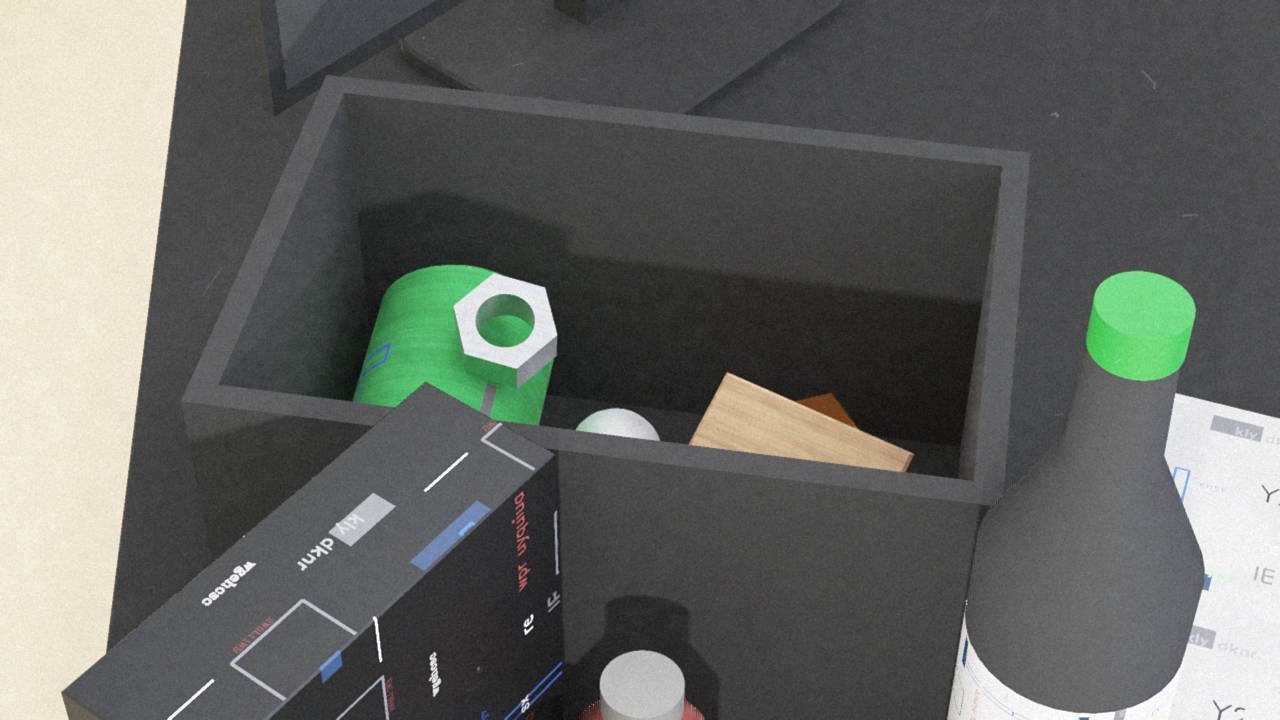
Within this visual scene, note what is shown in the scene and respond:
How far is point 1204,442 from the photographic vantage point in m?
1.041

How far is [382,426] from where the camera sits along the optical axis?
31.05 inches

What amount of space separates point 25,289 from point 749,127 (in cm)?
134.2

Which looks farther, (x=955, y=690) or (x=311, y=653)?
(x=955, y=690)

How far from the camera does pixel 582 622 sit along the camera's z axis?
2.908 ft

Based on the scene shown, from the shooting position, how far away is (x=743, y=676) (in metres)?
0.893

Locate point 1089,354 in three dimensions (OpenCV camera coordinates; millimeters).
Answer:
(137, -2, 696)

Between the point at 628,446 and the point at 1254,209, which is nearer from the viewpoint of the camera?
the point at 628,446

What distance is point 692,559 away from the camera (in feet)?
2.787

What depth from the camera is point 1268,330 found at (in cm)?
111.5

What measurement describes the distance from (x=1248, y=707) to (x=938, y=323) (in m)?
0.209

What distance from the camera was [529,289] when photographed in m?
0.944

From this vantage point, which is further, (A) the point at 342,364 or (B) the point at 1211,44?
(B) the point at 1211,44

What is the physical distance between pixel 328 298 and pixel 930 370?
26.9 centimetres

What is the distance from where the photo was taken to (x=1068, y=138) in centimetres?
122.1

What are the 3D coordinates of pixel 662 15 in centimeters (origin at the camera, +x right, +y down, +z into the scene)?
(1.3, -19.4, 128.2)

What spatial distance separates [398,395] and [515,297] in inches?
2.48
